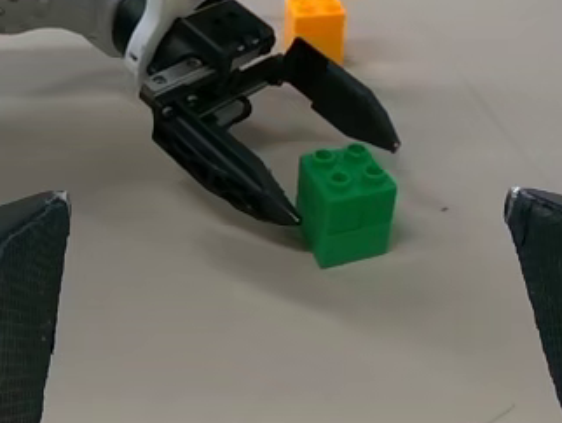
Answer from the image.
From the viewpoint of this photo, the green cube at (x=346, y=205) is 27.6 cm away.
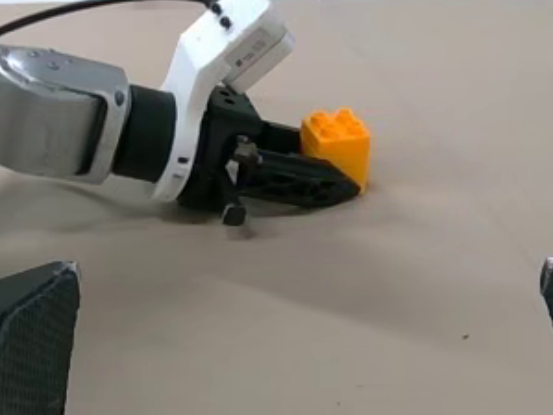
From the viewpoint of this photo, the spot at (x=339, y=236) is 38.8 cm away.
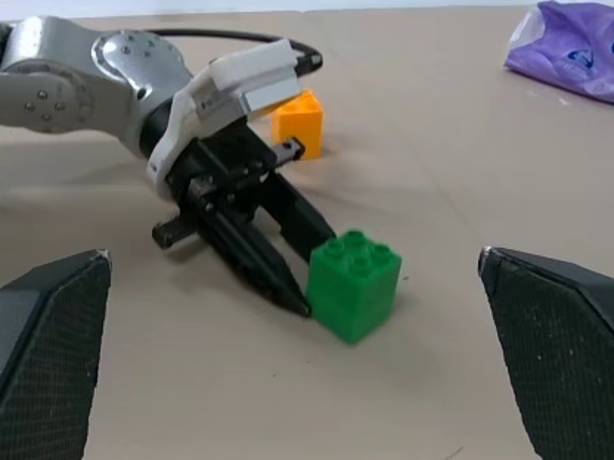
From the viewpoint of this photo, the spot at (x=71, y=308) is 8.0 cm away.
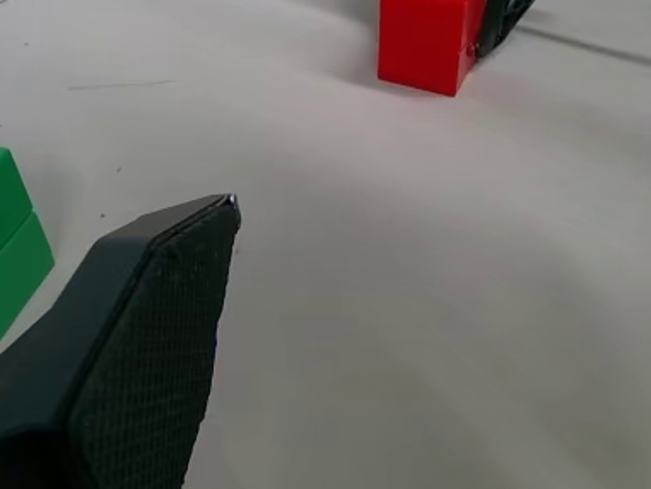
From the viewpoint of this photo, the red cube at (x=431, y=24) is 23.2 cm away.
